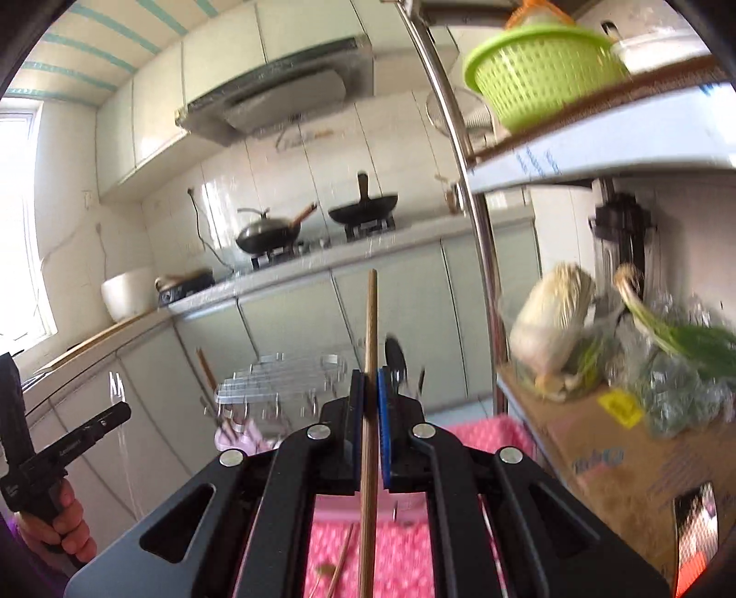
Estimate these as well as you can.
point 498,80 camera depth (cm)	19.4
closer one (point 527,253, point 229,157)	point 527,253
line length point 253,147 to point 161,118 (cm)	60.0
